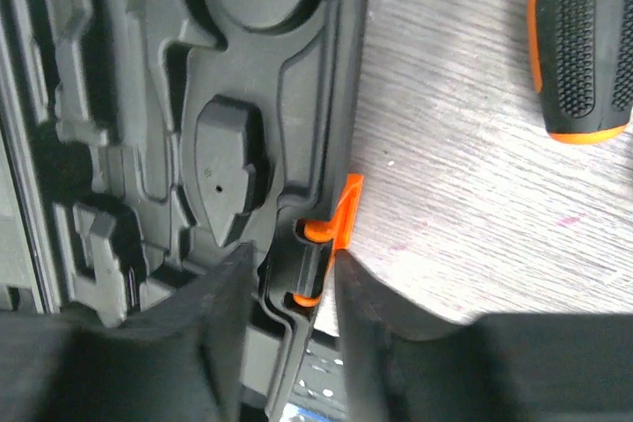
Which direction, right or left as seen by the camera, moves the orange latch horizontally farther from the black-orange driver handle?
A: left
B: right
A
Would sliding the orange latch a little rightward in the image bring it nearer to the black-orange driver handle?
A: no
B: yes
B
